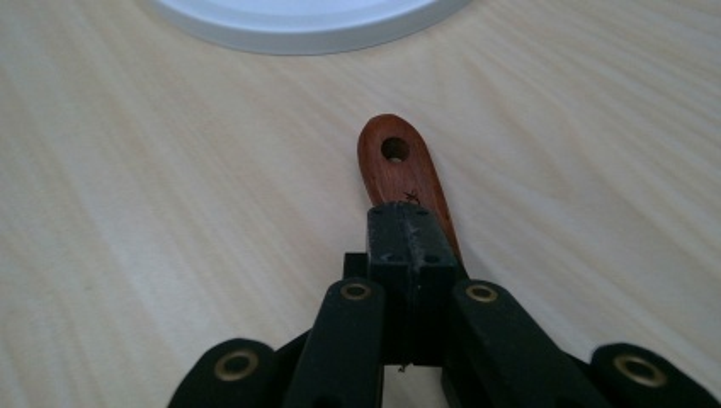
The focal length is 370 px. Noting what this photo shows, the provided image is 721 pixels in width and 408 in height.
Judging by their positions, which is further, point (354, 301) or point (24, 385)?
point (24, 385)

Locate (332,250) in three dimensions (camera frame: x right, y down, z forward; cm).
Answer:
(-0.9, 1.6, 12.6)

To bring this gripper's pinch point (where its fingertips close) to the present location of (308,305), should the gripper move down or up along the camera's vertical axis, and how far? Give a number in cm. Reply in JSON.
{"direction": "down", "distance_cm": 2.4}

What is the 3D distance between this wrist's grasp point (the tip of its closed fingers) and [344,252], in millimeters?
21

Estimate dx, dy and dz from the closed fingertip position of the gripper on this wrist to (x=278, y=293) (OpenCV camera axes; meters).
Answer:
(-0.036, 0.021, 0.009)

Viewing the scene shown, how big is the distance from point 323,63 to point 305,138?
3.7 centimetres

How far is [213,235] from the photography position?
0.13 m

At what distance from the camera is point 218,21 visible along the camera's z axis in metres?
0.15

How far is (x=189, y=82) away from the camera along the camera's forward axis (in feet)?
0.52

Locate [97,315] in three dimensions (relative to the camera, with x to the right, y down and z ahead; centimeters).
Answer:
(-8.7, 3.7, 12.2)

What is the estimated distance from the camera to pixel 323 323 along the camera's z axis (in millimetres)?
63

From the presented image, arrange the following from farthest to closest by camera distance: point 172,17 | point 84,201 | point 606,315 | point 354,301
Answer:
point 172,17
point 84,201
point 606,315
point 354,301

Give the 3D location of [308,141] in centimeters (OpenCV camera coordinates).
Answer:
(-1.9, -2.4, 14.3)

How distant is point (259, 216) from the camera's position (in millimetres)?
132

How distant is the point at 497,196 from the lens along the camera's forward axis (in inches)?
5.12

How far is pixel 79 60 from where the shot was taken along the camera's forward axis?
16.6 centimetres

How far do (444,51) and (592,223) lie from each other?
0.09 metres

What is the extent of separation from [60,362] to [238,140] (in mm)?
94

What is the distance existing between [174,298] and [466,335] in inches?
3.93

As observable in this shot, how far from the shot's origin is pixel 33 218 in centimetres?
13.7

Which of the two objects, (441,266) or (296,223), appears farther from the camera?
(296,223)

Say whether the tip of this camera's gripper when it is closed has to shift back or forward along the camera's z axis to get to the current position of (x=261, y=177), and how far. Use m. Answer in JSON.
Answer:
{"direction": "forward", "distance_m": 0.026}

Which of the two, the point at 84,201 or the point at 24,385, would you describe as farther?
the point at 84,201

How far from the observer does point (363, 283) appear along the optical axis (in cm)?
7.5

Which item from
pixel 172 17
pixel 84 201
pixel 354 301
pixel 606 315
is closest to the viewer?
pixel 354 301

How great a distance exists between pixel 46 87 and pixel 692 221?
258 millimetres

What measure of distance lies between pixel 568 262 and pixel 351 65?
11.2 cm
